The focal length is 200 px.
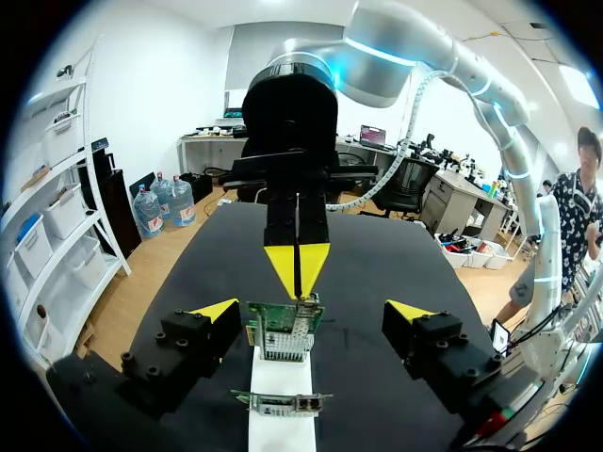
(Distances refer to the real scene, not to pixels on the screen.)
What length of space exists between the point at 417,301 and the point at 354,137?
248.0cm

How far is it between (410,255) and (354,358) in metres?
0.321

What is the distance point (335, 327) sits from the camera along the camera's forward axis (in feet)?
0.963

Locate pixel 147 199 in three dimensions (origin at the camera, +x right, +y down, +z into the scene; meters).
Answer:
(-1.467, -0.279, 1.317)

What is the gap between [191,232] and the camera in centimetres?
162.2

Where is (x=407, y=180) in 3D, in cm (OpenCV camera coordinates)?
(89.9, -46.5, 165.3)

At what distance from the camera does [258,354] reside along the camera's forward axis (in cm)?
22.4

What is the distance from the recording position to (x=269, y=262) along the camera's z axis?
40.4cm

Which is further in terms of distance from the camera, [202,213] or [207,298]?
[202,213]

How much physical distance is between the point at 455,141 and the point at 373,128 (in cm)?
151.3

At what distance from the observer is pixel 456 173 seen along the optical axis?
7.069ft

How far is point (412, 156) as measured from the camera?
199.5 cm

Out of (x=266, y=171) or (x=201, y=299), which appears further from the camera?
(x=201, y=299)

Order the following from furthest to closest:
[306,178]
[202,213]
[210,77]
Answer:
[210,77]
[202,213]
[306,178]

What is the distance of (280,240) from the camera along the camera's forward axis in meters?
0.139

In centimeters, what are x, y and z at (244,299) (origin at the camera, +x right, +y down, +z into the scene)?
(-11.5, 12.1, 31.7)

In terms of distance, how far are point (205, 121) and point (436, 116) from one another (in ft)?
11.854

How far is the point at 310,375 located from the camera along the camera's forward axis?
0.214 meters

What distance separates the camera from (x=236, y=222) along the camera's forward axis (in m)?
0.507

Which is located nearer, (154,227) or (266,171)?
(266,171)

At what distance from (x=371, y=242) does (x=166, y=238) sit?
70.12 inches

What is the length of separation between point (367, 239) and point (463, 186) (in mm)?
1743

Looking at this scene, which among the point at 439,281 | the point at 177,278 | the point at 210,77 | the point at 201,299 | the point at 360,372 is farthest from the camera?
the point at 210,77
